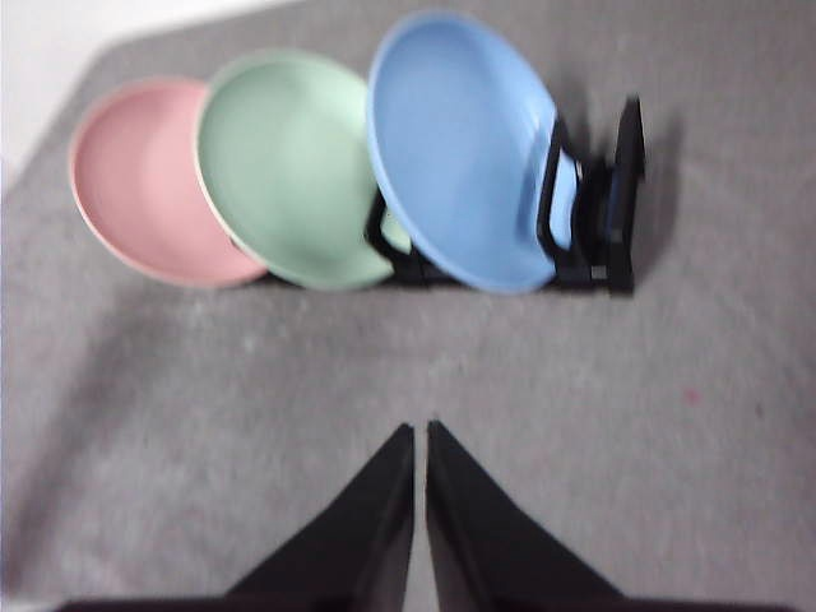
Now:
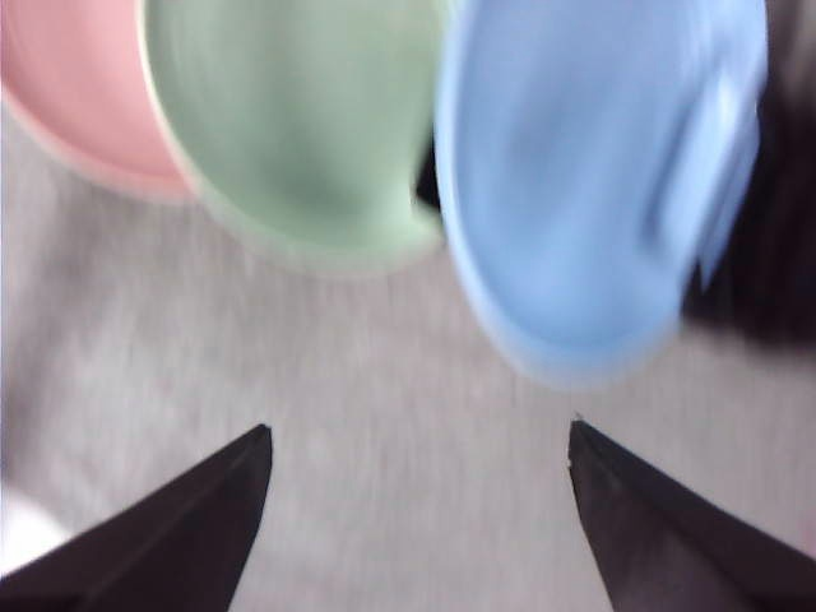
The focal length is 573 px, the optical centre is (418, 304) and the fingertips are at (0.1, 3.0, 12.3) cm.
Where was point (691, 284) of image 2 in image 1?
[560, 255]
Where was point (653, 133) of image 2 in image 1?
[512, 181]
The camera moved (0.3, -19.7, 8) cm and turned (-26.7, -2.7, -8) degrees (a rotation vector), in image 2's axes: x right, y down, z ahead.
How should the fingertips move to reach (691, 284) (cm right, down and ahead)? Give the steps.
In image 1: (560, 255)
Lens distortion: small
With the camera's turn undone = (560, 255) rotated by (26.7, 2.7, 8) degrees = (642, -22)
Shift in y = -22 − 284 = -306 px
Pixels from centre = -22 − 304 = -326 px
Depth = (focal length × move down − pixels from centre × move ahead) ÷ shift = (573 × (-19.7) − (-326) × 8) ÷ (-306) = (-11288.1 − (-2608)) ÷ (-306) = -8680.1 ÷ (-306) = 28.4 cm
Right of the camera ≈ 13.4 cm
Down from the camera ≈ -0.9 cm
From the fingertips = (right, down, depth) − fingertips = (13.4, -0.9, 28.4) − (0.1, 3.0, 12.3) = (13.3, -3.9, 16.1) cm
If I closed now, would that point be between the fingertips? no
